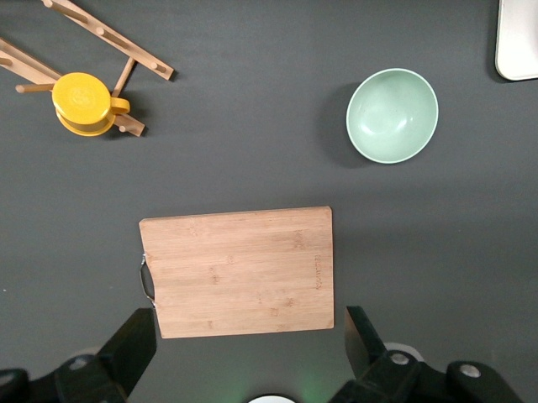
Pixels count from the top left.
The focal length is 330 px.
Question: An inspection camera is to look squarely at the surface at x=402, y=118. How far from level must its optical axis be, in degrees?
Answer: 71

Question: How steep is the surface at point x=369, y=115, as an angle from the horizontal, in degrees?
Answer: 6

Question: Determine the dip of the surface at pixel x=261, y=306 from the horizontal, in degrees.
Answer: 0

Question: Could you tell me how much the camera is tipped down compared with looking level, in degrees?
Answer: 75

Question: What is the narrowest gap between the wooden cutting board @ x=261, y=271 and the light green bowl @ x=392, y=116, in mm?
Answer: 104

